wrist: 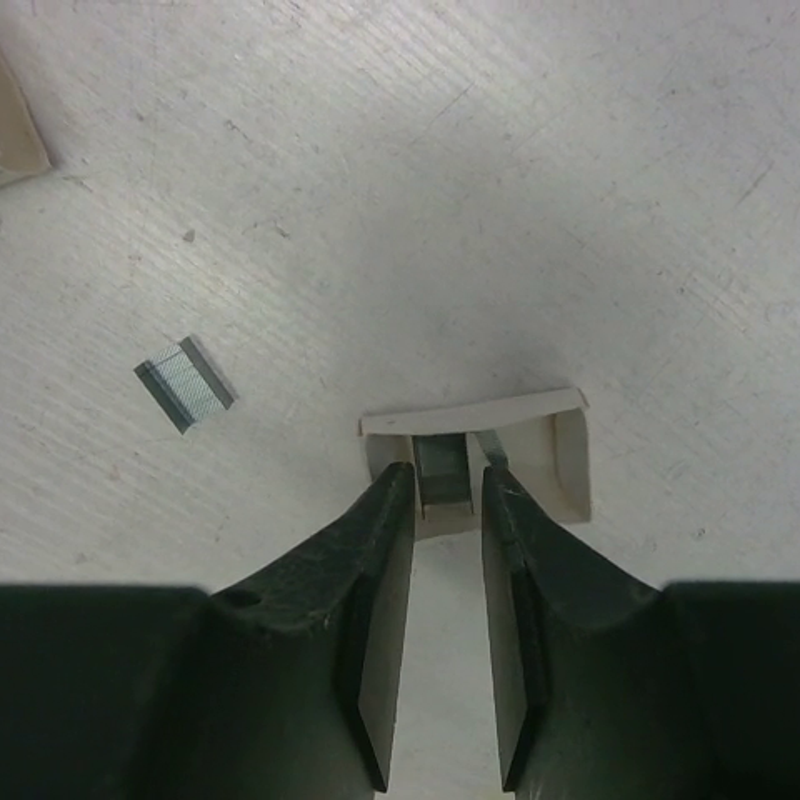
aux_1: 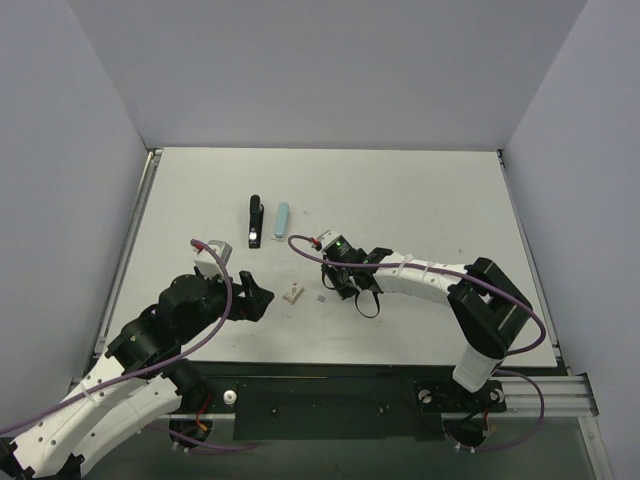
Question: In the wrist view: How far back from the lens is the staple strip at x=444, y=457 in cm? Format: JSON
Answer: {"estimate_cm": 16.1}

